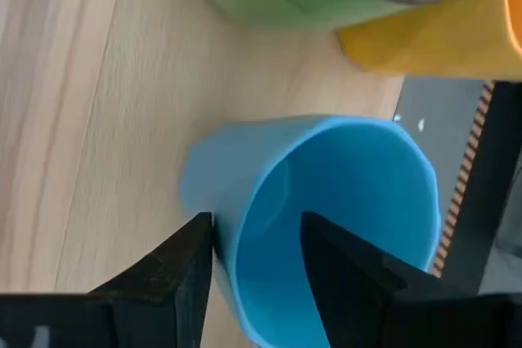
**Question:** Viewed upside down, would the green mug located at (286, 4) look lower in the photo than the blue mug located at (340, 166)?
**Answer:** yes

**Question:** Using screen coordinates where y increases downward, is the dy needed to move a cursor from the green mug located at (286, 4) to the blue mug located at (340, 166) negative or positive?
**Answer:** positive

